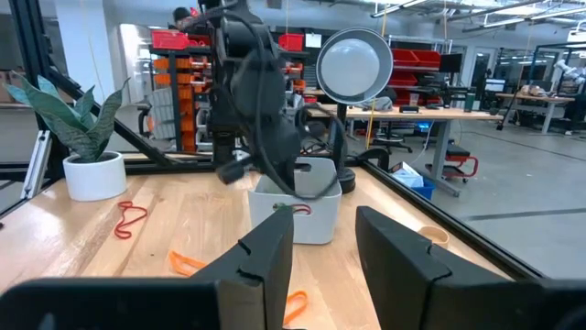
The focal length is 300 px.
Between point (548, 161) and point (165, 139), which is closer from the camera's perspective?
point (165, 139)

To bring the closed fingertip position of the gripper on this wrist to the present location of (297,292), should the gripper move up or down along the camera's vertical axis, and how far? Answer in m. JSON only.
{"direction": "down", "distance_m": 0.126}

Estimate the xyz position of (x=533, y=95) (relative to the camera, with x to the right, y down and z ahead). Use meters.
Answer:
(4.038, -1.213, 4.957)

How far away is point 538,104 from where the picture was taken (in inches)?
203.02

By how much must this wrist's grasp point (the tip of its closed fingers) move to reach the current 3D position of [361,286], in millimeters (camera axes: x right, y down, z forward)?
(70, 126, 250)

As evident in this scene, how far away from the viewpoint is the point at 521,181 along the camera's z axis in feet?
10.693

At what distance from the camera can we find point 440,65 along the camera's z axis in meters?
3.975

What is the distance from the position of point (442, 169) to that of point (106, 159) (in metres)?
3.244

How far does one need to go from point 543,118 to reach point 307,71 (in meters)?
5.091

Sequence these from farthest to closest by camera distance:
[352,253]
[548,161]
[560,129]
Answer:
[560,129] > [548,161] > [352,253]

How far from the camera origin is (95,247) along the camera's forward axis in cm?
41.4

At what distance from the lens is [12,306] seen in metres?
0.036

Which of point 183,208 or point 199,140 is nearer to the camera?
point 183,208

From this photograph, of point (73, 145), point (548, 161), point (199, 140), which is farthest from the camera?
point (548, 161)

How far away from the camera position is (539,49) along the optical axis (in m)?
4.885

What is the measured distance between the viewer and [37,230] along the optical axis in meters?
0.450

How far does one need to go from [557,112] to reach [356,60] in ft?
21.572

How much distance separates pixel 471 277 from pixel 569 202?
3.687 meters

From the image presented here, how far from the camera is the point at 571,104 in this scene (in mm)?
4961

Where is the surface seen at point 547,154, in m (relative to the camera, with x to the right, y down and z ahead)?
(3.773, -0.196, 4.379)

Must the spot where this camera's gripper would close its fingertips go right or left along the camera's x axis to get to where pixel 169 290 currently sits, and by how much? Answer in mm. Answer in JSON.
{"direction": "left", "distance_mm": 25}

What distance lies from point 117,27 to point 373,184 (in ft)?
17.495

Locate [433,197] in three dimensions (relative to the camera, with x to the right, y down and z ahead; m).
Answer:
(1.293, 0.279, 2.748)

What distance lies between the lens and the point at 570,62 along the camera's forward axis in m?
4.818

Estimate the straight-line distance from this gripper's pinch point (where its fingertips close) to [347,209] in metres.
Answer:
0.465

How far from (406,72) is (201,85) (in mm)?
2910

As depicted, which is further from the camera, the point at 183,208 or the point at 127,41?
the point at 127,41
